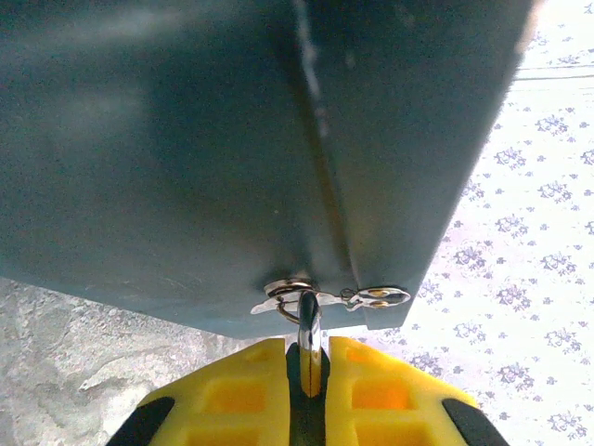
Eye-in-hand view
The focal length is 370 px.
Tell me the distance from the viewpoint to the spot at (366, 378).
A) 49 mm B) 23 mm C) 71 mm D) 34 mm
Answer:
C) 71 mm
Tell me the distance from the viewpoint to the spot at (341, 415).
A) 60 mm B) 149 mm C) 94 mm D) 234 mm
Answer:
A) 60 mm
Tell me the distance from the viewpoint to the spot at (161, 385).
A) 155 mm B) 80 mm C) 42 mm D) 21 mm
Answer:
A) 155 mm
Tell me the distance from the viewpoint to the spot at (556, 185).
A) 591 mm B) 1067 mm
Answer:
A) 591 mm
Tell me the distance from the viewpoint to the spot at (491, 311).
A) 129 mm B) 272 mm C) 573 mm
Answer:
C) 573 mm
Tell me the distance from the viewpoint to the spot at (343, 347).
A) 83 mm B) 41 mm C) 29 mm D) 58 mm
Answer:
A) 83 mm
